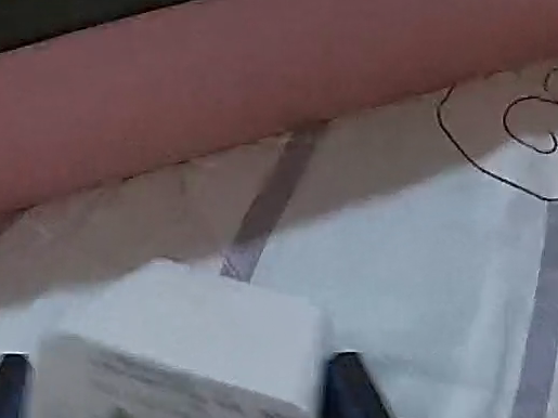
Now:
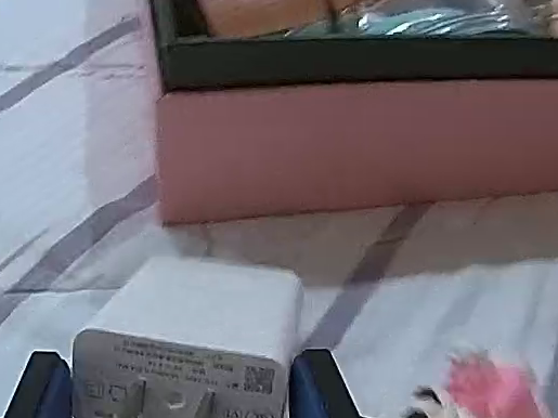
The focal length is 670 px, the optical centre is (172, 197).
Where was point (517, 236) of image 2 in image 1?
[132, 233]
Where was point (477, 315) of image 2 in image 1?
hidden
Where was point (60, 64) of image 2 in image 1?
out of view
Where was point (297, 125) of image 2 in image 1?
out of view
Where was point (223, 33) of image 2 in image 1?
out of view
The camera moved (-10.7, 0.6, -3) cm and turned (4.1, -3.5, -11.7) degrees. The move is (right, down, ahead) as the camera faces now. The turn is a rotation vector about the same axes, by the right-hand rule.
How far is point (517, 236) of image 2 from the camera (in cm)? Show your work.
Match in image 1: (132, 233)
Lens distortion: too large to triangulate
Depth ≈ 18.3 cm
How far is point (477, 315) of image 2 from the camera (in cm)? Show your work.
Match in image 1: hidden, so can't triangulate
Depth ≈ 16.4 cm
